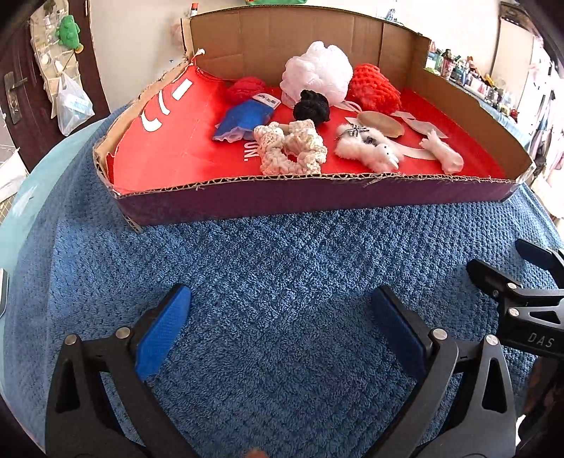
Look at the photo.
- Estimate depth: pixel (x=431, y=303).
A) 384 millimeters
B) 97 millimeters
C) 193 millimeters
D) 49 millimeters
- B
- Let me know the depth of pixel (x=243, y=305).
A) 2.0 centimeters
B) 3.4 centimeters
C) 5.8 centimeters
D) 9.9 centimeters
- D
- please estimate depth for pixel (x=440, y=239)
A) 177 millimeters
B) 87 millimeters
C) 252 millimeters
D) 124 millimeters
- D
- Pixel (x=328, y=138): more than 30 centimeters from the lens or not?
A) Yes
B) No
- B
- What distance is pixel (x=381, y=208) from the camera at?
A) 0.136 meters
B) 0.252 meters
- A
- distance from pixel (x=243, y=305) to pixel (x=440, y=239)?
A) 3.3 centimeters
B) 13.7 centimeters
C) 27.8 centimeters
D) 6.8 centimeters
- B
